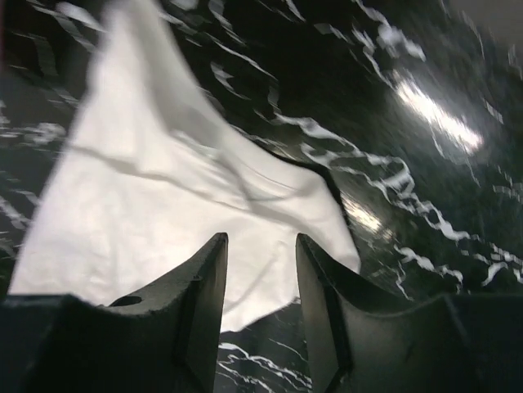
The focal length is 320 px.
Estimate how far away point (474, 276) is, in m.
0.239
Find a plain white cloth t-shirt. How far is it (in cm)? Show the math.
Position in the image: (155, 175)
Opposite edges: (69, 142), (353, 246)
Size in pixels = √((353 − 69)² + (246 − 142)²) = 302 px
Physical size ≈ 24.5 cm
Depth = focal length × physical size ÷ size in pixels = 320 × 24.5 ÷ 302 = 26.0 cm
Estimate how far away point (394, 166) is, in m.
0.209
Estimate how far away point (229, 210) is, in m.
0.247
